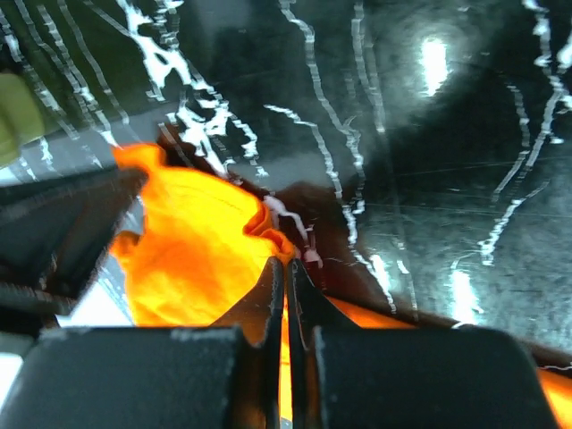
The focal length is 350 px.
Question: I need to know: is the orange cloth at (196, 250) over 18 inches from the camera?
[a] Yes [b] No
Answer: b

Question: Tell me the distance between the orange cloth at (196, 250) and the surface at (507, 151).
[a] 21.9 inches [b] 39.0 inches [c] 6.9 inches [d] 12.2 inches
Answer: c

Question: What is the depth value of the surface at (352, 102)?
[a] 1.0 inches [b] 0.5 inches [c] 2.1 inches [d] 4.3 inches
Answer: d

Question: How far is the surface at (266, 168) from where the picture was taken?
[a] 4.0 inches [b] 2.6 inches [c] 9.0 inches [d] 6.0 inches
Answer: d

Question: I'd like the distance from the camera to the surface at (112, 138).
[a] 9.1 inches [b] 19.0 inches [c] 2.1 inches [d] 4.3 inches
Answer: a

Question: What is the distance between the surface at (68, 307) and the surface at (266, 168), measured point to point?
[a] 3.2 inches [b] 5.1 inches
Answer: b

Question: Please report the distance between the lens and the surface at (68, 307).
[a] 7.1 inches [b] 3.6 inches [c] 1.8 inches
Answer: a

